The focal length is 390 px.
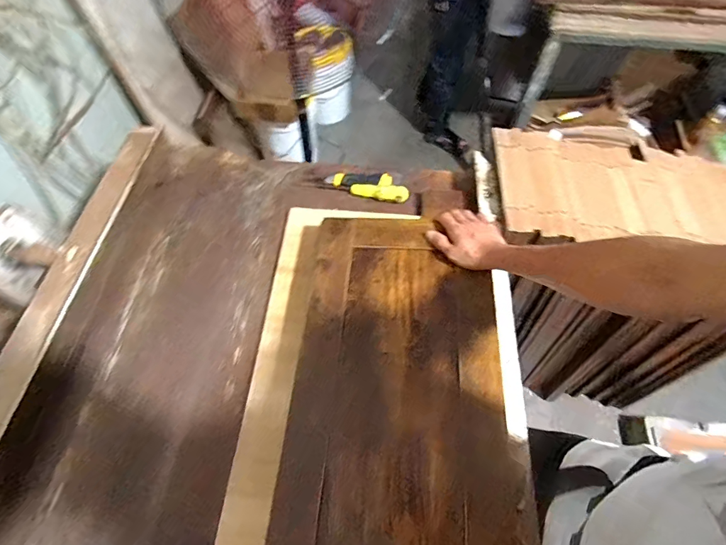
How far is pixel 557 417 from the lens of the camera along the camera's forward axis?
1.393m

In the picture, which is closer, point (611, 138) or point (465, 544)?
point (465, 544)

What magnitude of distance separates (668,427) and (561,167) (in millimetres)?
1050

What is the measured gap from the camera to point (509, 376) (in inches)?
25.88

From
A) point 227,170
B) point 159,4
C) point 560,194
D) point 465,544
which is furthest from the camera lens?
point 159,4

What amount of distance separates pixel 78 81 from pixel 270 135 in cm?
81.7

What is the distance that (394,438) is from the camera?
0.532 m

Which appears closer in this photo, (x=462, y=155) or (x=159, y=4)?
(x=159, y=4)

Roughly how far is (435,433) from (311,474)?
0.171 metres

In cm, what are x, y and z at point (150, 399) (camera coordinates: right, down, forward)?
(-34.1, 20.5, 63.2)

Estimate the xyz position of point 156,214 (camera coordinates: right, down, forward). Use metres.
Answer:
(-0.430, -0.121, 0.821)

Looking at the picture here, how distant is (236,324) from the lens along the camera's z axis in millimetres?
699

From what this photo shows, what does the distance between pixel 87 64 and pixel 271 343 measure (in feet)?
3.373

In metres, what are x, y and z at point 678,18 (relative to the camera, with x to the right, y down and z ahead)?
(0.981, -0.790, 1.224)

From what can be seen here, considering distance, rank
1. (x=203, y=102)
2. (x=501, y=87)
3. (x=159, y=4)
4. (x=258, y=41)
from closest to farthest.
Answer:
(x=159, y=4), (x=203, y=102), (x=258, y=41), (x=501, y=87)

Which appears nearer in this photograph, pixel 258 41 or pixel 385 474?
pixel 385 474

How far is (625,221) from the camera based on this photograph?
782 millimetres

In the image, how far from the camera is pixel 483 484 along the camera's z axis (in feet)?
1.664

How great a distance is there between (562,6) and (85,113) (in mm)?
1449

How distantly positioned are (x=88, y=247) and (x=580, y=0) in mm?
1470

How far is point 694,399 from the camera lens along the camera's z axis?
63.88 inches

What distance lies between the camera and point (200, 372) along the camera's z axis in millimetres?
658

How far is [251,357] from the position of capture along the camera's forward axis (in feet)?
2.212
